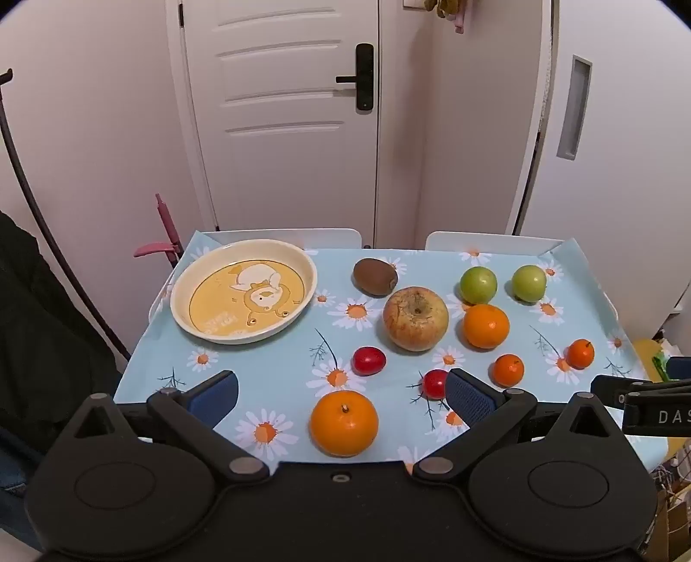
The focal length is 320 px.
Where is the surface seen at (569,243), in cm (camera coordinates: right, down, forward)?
(39.7, -10.0, 45.5)

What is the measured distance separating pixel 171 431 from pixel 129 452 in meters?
0.018

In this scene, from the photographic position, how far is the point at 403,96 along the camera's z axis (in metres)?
1.043

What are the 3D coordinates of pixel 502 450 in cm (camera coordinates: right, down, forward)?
(3.7, 3.5, 6.2)

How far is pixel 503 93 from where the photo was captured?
47.4cm

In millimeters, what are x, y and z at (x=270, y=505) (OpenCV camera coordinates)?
(-13, 38, 50)

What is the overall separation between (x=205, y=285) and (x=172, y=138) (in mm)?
1008

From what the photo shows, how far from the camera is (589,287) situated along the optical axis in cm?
40.5

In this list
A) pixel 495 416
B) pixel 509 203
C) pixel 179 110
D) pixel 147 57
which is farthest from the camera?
pixel 179 110

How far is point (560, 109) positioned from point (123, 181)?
1.158m

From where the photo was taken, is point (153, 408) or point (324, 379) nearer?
point (153, 408)

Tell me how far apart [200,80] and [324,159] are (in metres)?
0.637

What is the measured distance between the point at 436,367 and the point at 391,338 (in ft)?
0.209

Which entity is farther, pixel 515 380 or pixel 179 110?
pixel 179 110

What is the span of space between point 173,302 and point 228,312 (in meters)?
0.076

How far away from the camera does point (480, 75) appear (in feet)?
1.831

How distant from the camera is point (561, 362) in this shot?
1.118ft

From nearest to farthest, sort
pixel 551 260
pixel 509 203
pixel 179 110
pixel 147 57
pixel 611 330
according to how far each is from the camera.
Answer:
pixel 611 330, pixel 551 260, pixel 509 203, pixel 147 57, pixel 179 110

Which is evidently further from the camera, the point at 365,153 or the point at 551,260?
the point at 365,153

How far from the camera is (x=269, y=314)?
0.405 meters

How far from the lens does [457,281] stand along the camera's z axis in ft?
1.500

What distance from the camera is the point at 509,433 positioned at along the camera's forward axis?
71 mm

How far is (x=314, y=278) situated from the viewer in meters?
0.410
